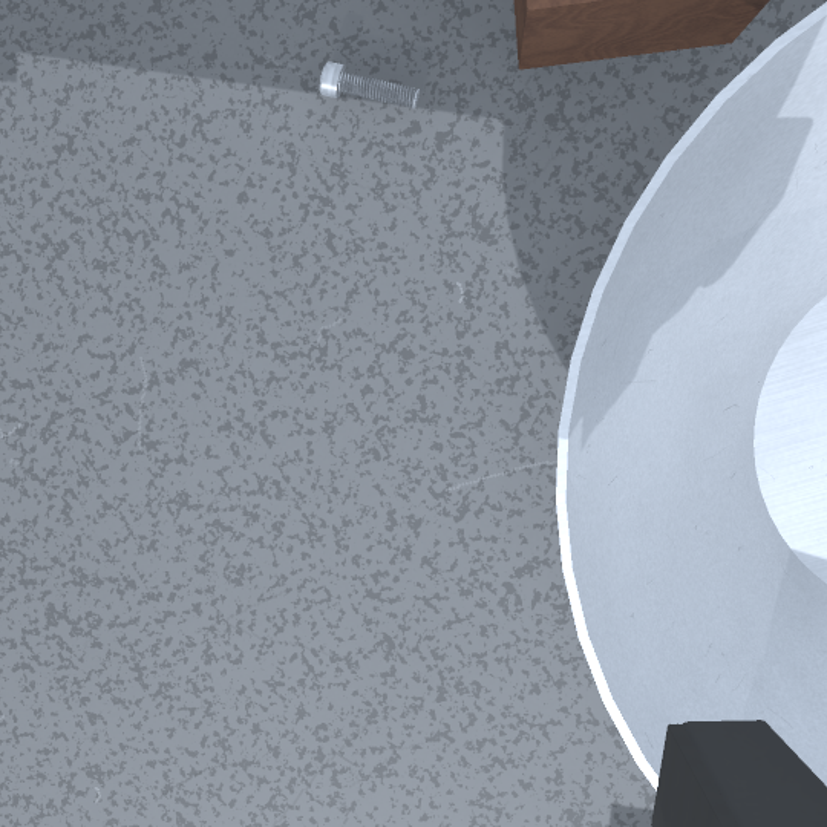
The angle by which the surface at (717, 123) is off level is 62 deg.
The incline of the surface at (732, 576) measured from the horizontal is 53 deg.
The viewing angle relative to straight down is 6 deg.
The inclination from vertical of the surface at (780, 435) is 90 deg.
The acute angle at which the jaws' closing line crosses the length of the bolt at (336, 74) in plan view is 15 deg.
